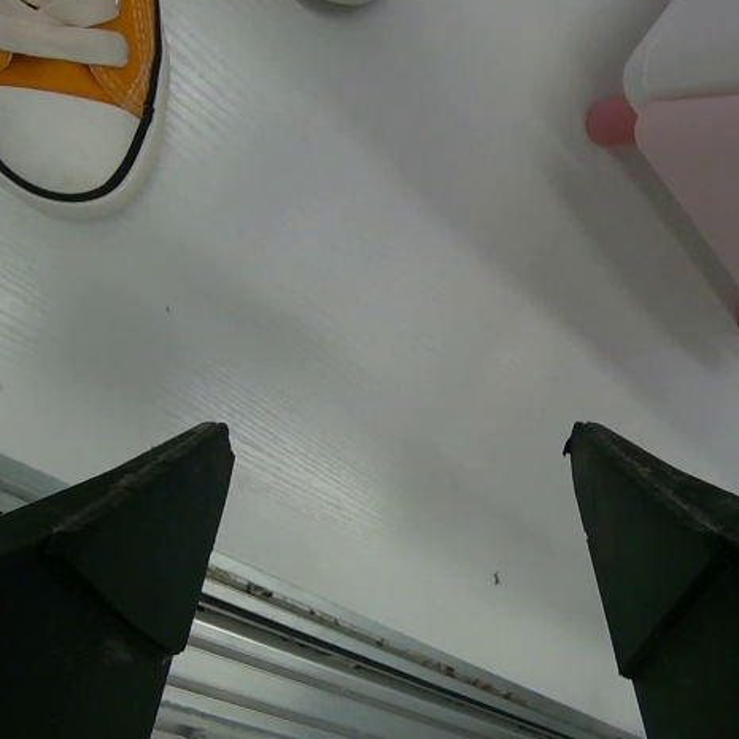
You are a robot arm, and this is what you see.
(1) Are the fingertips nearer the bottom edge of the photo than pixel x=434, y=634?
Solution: Nope.
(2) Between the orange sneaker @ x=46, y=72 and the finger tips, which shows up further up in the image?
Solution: The orange sneaker @ x=46, y=72.
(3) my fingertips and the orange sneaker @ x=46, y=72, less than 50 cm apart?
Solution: Yep.
